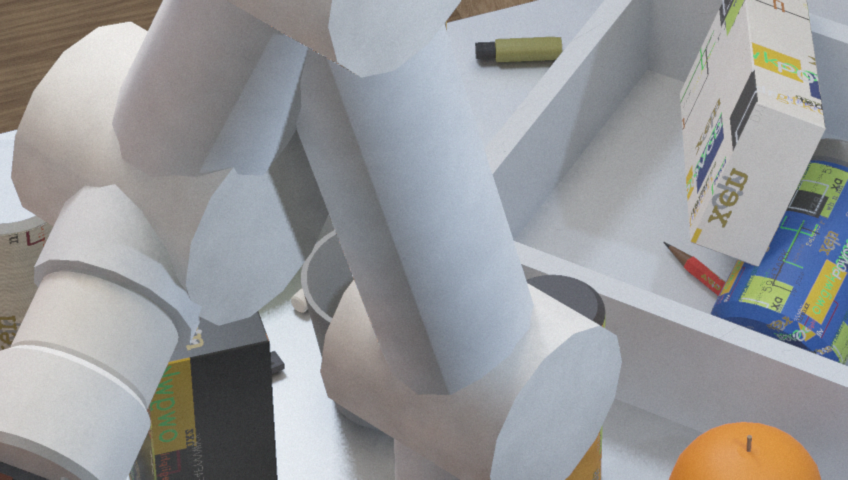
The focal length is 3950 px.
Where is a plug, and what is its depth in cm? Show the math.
Location: (520, 49)
Opposite edges: (475, 51), (562, 47)
Size in the image = sqrt((562 - 475)**2 + (51 - 47)**2) = 87 px
True size ~ 5.2 cm
Distance = focal length * true size / size in the image = 3950 * 5.2 / 87 = 236.1 cm
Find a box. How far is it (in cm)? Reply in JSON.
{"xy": [749, 124], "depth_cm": 206.2}
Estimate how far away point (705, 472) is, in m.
2.010
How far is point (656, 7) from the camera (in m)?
2.298
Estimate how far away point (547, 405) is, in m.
1.850
